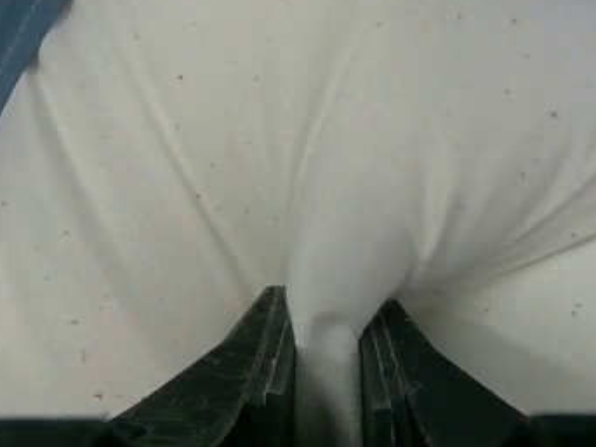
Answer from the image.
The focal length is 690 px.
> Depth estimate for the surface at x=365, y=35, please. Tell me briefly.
0.162 m.
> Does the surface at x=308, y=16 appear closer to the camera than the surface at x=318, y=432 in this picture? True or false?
False
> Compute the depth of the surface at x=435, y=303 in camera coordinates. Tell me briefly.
It's roughly 0.146 m from the lens.
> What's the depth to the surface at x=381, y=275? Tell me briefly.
About 0.136 m from the camera.
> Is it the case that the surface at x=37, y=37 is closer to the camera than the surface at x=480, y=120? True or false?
False
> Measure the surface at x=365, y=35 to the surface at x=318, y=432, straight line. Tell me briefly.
Best guess: 0.095 m.
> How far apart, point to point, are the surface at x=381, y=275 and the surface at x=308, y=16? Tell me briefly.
Looks like 0.070 m.
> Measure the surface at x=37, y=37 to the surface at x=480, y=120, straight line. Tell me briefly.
approx 0.128 m
